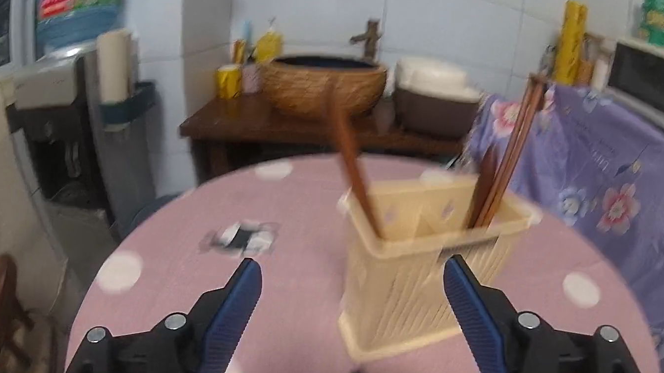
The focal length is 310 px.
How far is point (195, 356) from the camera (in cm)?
6.2
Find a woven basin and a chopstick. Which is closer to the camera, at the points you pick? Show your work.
Woven basin: pixel (295, 84), depth ≈ 74.3 cm
Chopstick: pixel (345, 140), depth ≈ 20.9 cm
Comparison: 20.9 < 74.3
Closer to the camera: chopstick
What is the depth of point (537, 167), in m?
0.762
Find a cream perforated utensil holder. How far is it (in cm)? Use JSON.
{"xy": [397, 309], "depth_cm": 21.9}
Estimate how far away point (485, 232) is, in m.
0.197
